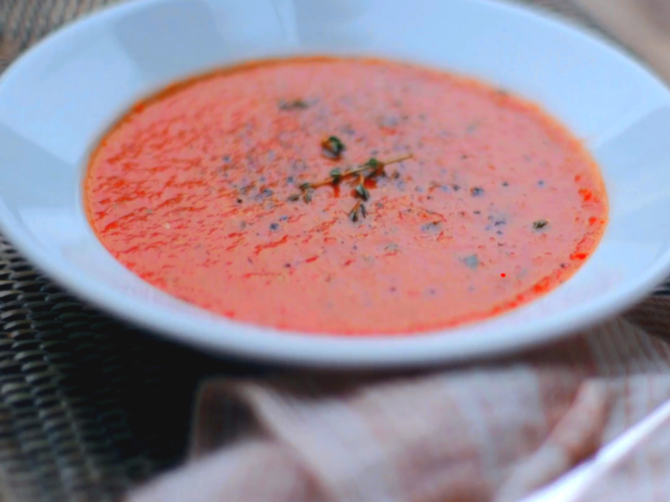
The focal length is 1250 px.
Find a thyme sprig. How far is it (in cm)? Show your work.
Location: (350, 175)
Endpoints: (288, 199), (412, 157)
Span in pixels = √((412 − 288)² + (199 − 157)²) = 131 px
True span ≈ 4.4 cm
Distance = focal length × true span ÷ span in pixels = 1250 × 4.4 ÷ 131 = 42.0 cm
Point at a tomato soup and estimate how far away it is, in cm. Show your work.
Location: (343, 195)
Endpoints: (85, 187), (605, 208)
Span in pixels = √((605 − 85)² + (208 − 187)²) = 520 px
True span ≈ 17.3 cm
Distance = focal length × true span ÷ span in pixels = 1250 × 17.3 ÷ 520 = 41.6 cm
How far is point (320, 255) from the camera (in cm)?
38.5
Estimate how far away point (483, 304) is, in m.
0.380
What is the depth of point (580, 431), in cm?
34.6
